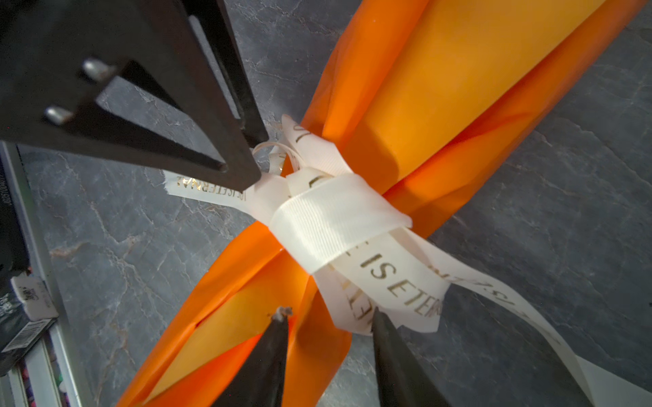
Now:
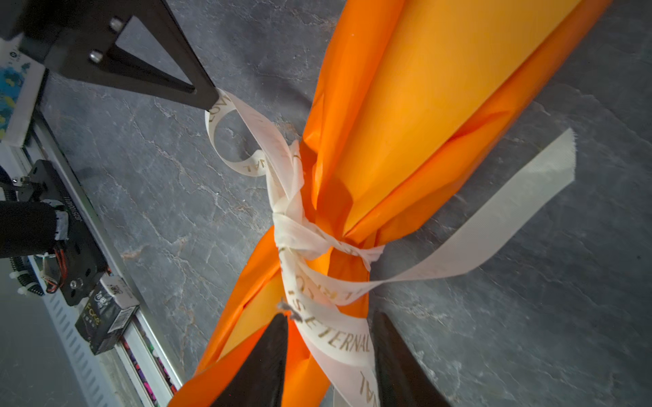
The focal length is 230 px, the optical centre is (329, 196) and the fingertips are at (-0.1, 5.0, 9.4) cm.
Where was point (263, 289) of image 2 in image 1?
[226, 303]
